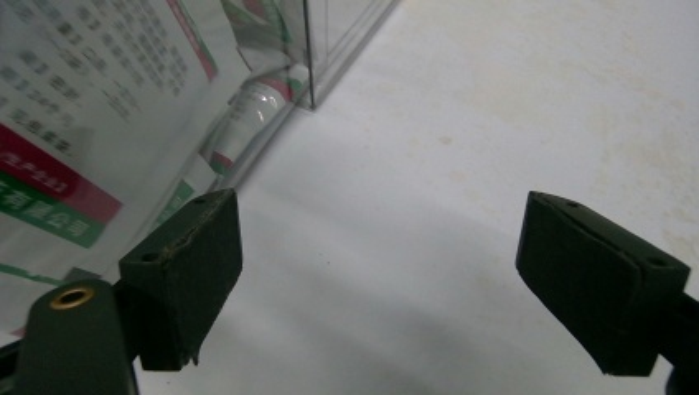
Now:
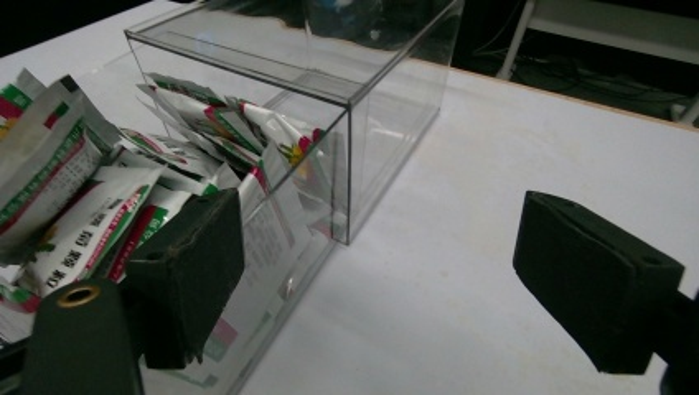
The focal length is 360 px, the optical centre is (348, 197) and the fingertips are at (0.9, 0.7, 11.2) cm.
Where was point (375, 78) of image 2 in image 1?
out of view
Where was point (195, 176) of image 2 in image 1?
out of view
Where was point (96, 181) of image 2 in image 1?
out of view
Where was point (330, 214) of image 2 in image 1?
[286, 67]
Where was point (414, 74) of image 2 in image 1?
out of view
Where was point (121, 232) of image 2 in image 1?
out of view
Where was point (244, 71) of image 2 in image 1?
out of view
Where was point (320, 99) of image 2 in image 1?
out of view
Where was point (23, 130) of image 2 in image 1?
out of view
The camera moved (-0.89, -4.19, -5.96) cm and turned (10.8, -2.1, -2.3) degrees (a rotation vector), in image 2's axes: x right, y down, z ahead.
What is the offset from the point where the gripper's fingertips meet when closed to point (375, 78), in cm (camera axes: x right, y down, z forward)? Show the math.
Same point in image 1: out of view, so can't triangulate
Depth ≈ 17.8 cm
Right of the camera = (x − centre x) × depth / focal length = (375 − 348) × 17.8 / 360 = 1.3 cm
Down from the camera = (y − centre y) × depth / focal length = (78 − 197) × 17.8 / 360 = -5.9 cm
Offset = (right, down, depth) − fingertips = (1.3, -5.9, 17.8) − (0.9, 0.7, 11.2) = (0.4, -6.6, 6.6) cm
Between the fingers? no
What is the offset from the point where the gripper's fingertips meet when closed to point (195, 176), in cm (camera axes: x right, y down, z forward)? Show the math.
Same point in image 1: out of view, so can't triangulate
Depth ≈ 16.6 cm
Right of the camera = (x − centre x) × depth / focal length = (195 − 348) × 16.6 / 360 = -7.1 cm
Down from the camera = (y − centre y) × depth / focal length = (176 − 197) × 16.6 / 360 = -1.0 cm
Offset = (right, down, depth) − fingertips = (-7.1, -1.0, 16.6) − (0.9, 0.7, 11.2) = (-8.0, -1.7, 5.4) cm
Between the fingers? no
